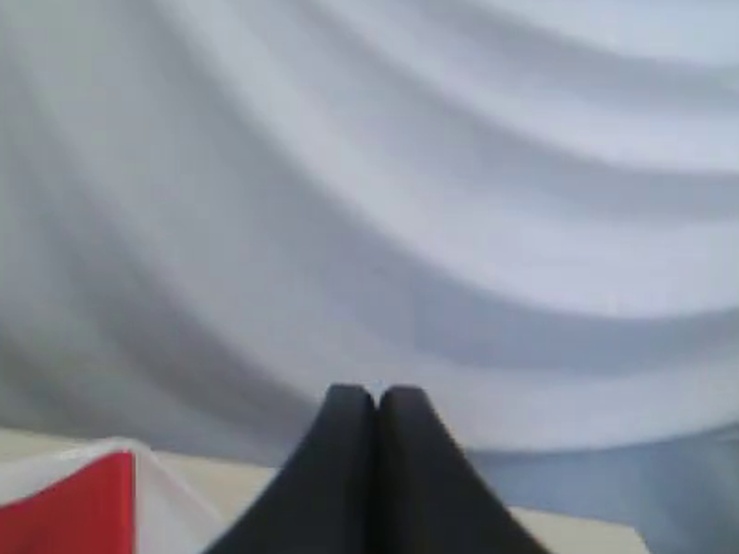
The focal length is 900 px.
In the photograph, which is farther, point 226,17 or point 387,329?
point 387,329

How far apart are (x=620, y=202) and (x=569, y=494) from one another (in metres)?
0.551

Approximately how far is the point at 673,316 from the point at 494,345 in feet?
0.976

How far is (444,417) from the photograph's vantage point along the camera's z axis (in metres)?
1.566

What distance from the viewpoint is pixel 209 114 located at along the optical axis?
1.300 m

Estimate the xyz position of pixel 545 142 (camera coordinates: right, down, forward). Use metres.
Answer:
(0.273, -0.209, 1.397)

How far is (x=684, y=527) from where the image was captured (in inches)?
67.71

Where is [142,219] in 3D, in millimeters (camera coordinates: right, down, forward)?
(-344, -87, 1358)

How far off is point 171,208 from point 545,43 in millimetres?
610

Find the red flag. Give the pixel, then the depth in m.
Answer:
(46, 540), 0.734 m

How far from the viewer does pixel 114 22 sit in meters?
1.230

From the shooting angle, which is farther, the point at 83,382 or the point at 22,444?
the point at 83,382

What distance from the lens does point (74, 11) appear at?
1.218 m

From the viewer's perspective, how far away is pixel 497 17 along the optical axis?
1.299 m

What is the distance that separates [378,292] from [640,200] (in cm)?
44.3

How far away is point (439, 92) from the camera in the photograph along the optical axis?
4.420 feet

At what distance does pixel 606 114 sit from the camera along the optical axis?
1.385 m

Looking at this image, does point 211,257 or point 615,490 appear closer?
point 211,257
